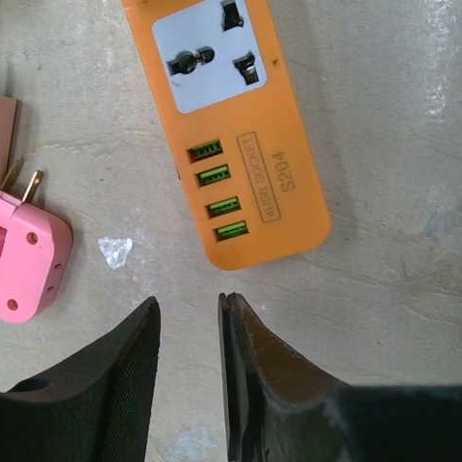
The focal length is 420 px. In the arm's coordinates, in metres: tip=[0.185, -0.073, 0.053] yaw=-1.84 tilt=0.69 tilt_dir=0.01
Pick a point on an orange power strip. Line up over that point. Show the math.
Orange power strip: pixel (207, 40)
Spot straight below the gripper: (221, 268)
Error right in the picture ~ 0.000 m
Error up in the picture ~ 0.091 m
Picture right, in the arm's axes = (cos(yaw), sin(yaw)) = (cos(-1.84), sin(-1.84)) = (-0.266, -0.964)
Picture up, in the arm's axes = (-sin(yaw), cos(yaw)) = (0.964, -0.266)
Move = error right * picture right + error up * picture up = 0.000 * (-0.266, -0.964) + 0.091 * (0.964, -0.266) = (0.088, -0.024) m
New position = tip + move = (0.185, -0.073) + (0.088, -0.024) = (0.273, -0.097) m
Length of the move = sqrt(0.088**2 + (-0.024)**2) = 0.091 m
Lined up before moving (within 0.02 m)? 0.091 >= 0.02, so no
